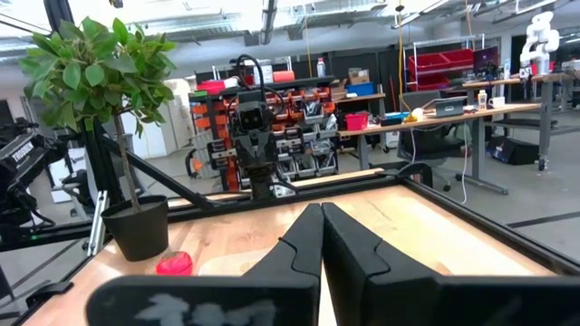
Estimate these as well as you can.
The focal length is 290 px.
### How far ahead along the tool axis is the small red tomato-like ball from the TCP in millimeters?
269

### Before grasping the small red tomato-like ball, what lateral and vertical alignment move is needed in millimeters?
left 188, down 246

